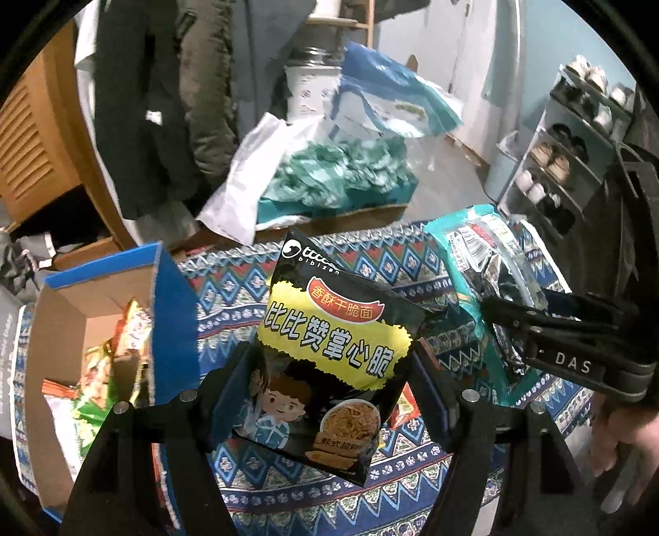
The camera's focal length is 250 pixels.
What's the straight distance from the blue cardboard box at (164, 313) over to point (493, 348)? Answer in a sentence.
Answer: A string stretched from the blue cardboard box at (164, 313) to point (493, 348) would measure 26.8 centimeters.
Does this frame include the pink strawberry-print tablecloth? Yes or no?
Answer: no
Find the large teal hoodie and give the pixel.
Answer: The camera can't see the large teal hoodie from here.
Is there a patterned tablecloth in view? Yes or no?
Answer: yes
